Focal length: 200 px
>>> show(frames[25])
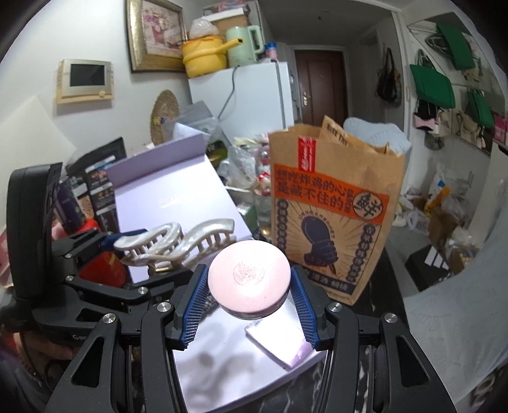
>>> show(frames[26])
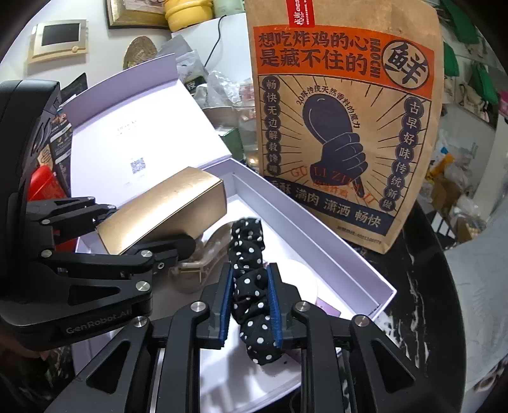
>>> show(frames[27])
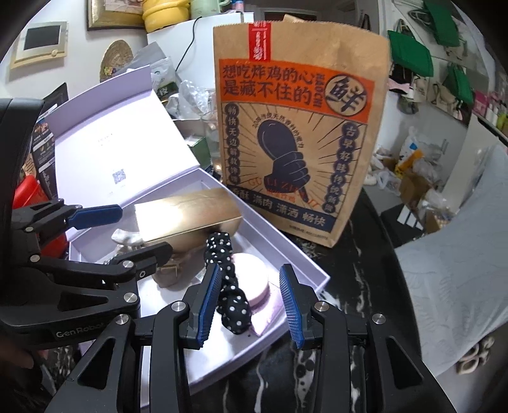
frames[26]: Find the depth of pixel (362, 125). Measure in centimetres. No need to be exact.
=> about 12 cm
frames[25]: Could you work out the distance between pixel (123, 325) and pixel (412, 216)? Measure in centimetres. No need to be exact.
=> about 199 cm
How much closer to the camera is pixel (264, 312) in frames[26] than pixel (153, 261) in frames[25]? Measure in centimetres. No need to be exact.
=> 5 cm
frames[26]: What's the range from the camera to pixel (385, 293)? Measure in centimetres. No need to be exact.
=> about 9 cm
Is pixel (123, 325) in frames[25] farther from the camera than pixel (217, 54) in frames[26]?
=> nope
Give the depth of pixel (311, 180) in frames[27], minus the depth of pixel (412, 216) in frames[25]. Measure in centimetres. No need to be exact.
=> -114 cm
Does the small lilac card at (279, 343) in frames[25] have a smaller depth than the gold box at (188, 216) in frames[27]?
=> nope
